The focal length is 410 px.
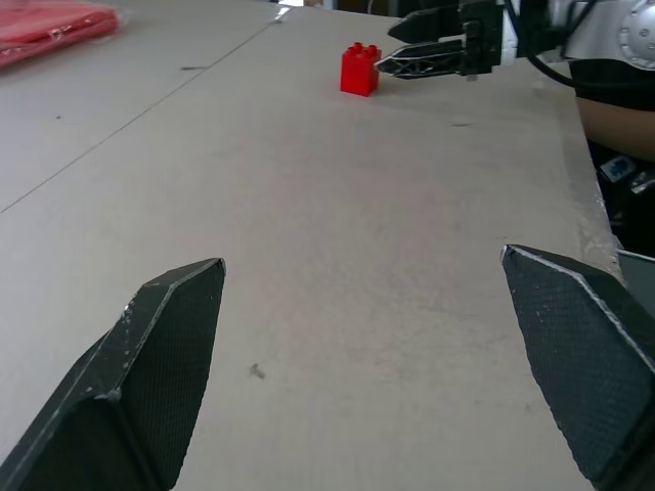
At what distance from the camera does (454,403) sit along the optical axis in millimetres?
177

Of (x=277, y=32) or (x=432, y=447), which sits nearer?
(x=432, y=447)

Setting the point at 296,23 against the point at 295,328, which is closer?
the point at 295,328

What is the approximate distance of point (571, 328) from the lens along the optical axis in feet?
0.242

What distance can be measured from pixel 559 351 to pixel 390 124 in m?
0.312

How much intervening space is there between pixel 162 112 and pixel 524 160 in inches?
12.62

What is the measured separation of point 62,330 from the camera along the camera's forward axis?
0.659ft

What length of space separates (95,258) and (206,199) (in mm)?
78

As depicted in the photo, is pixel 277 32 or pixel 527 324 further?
pixel 277 32

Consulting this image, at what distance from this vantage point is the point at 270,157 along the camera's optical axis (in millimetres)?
320

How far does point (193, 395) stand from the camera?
3.13 inches

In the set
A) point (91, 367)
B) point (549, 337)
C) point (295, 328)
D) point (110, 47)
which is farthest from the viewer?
point (110, 47)

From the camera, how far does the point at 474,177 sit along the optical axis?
307mm

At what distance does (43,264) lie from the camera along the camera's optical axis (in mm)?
233

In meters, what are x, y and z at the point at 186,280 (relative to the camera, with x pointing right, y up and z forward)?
(-0.028, -0.007, 0.080)

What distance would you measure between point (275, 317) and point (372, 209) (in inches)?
4.21

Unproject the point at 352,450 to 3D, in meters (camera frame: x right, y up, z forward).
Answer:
(0.010, -0.082, 0.161)

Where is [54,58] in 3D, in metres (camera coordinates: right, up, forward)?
(-0.311, 0.215, 0.453)

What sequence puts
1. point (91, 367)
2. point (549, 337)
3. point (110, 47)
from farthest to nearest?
point (110, 47) > point (549, 337) > point (91, 367)

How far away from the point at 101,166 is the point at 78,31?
0.284 m

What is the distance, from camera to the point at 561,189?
0.297 meters

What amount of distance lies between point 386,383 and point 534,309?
109 mm

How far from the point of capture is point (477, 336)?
203mm
